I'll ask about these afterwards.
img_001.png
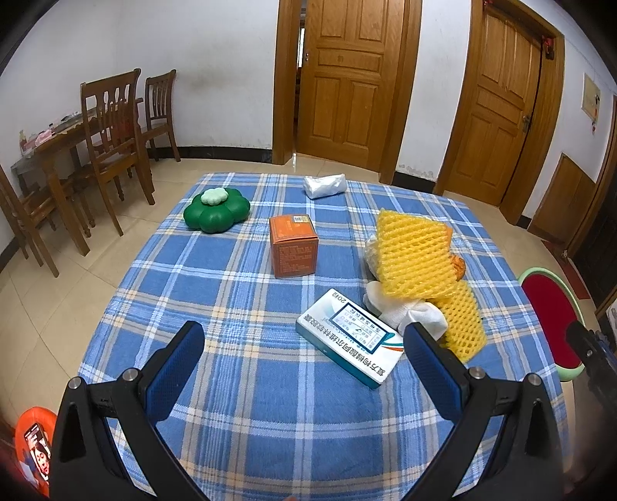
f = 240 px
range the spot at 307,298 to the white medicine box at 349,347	7.4cm
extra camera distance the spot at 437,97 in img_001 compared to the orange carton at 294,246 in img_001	95.5cm
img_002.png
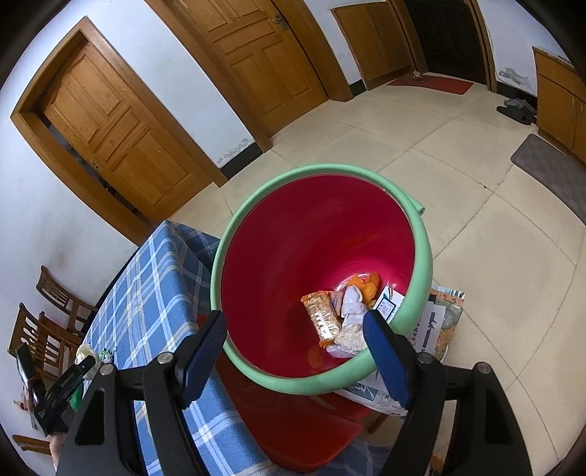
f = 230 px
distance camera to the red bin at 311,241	35.8cm
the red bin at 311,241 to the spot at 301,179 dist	11.6cm
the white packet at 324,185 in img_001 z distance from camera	37.5cm
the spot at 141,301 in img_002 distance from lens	27.7cm
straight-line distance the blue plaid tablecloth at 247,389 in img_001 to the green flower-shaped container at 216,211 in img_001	22.1cm
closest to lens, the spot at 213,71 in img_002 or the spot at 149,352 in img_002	The spot at 149,352 in img_002
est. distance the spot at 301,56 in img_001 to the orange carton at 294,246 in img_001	205.0cm
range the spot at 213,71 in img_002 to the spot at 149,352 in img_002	167.8cm
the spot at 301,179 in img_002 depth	26.8cm
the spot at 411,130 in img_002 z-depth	104.3cm
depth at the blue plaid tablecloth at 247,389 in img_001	16.3cm
